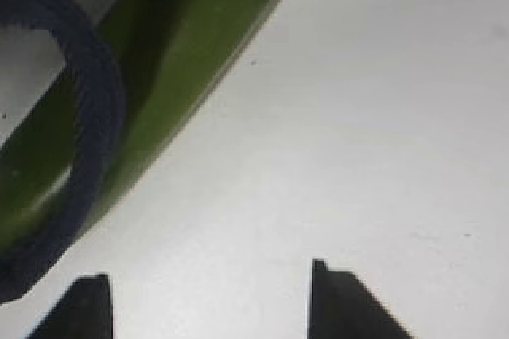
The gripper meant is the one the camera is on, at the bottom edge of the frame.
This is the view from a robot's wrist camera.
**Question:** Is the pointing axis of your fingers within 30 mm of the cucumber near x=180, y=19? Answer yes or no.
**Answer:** Yes.

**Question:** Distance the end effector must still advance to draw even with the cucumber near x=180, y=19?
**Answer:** ~13.7 cm.

